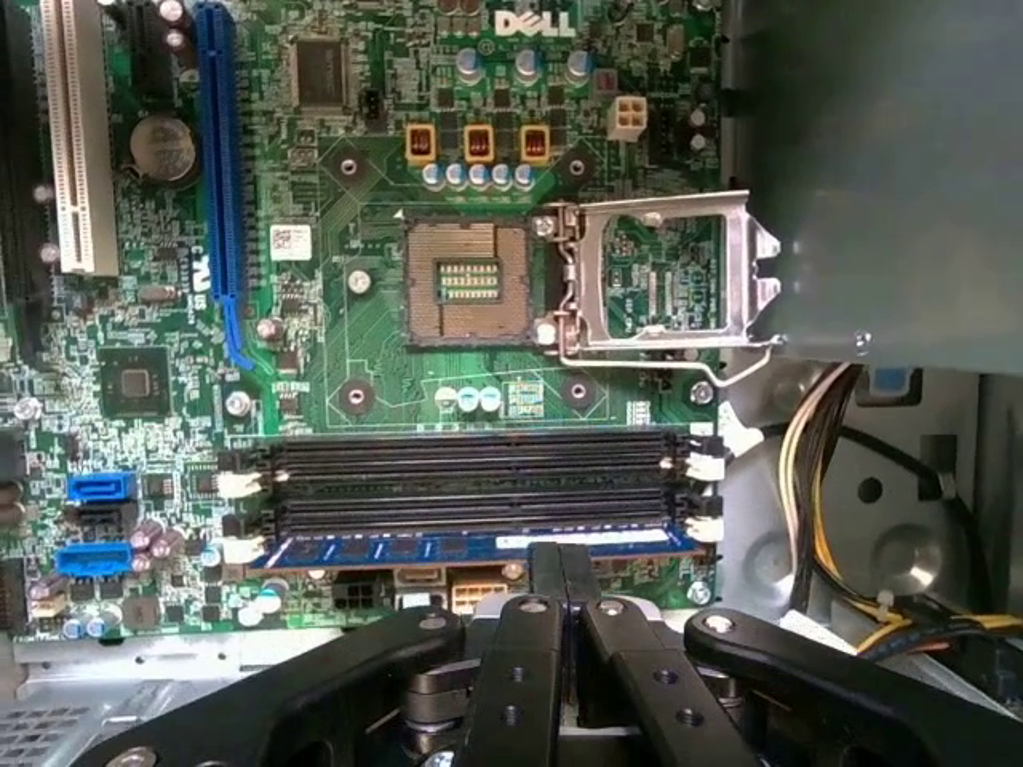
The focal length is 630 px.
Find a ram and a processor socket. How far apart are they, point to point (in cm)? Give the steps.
Ram: at (398, 547), depth ≈ 20.1 cm
Processor socket: at (469, 280), depth ≈ 21.1 cm
Difference across the image ≈ 9.0 cm
Depth difference = 21.1 - 20.1 = 1.0 cm
Straight-line distance = √(difference across the image² + depth difference²) = √(9.0² + 1.0²) = 9.1 cm
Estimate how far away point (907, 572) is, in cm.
24.7
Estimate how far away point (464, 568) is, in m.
0.21
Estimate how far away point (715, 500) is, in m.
0.21
